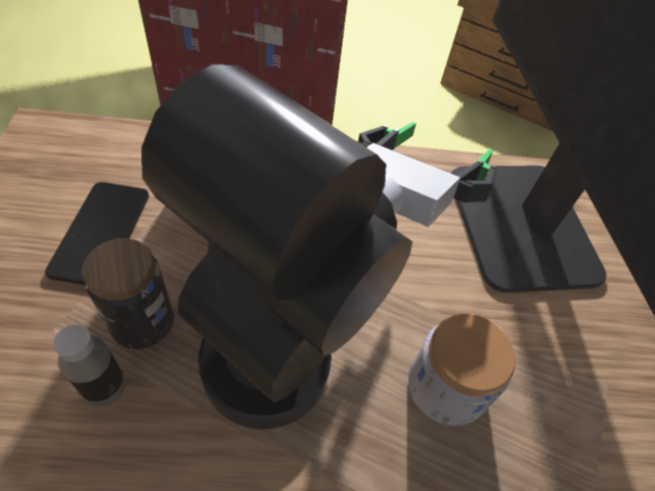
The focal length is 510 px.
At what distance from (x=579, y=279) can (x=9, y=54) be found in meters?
2.240

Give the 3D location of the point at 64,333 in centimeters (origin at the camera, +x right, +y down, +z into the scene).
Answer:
(-23.2, 7.8, 45.0)

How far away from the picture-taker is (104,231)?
641 mm

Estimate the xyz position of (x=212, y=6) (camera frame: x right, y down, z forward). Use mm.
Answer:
(-108, -225, 478)

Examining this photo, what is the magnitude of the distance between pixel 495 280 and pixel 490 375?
19.8cm

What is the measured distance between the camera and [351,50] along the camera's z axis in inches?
88.57

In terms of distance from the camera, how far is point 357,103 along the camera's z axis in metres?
2.032

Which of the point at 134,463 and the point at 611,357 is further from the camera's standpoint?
the point at 611,357

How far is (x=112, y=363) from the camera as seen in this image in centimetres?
49.0

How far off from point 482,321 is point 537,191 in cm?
26.5

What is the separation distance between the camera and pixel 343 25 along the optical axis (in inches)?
20.04

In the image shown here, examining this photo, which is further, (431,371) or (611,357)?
(611,357)

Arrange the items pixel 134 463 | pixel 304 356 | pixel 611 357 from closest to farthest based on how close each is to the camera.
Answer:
pixel 304 356, pixel 134 463, pixel 611 357

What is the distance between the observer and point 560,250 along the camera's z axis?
27.10 inches

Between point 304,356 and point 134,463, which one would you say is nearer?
point 304,356

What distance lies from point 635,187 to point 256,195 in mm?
409

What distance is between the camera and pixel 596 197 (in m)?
0.557

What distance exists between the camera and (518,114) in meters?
2.056

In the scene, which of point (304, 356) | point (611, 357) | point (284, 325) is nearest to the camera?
point (284, 325)

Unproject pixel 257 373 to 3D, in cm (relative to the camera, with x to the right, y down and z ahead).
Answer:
(-5.7, 10.5, 41.7)

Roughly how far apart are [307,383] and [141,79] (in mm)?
1827

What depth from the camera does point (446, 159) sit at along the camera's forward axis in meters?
0.791

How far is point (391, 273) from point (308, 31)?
0.819 ft
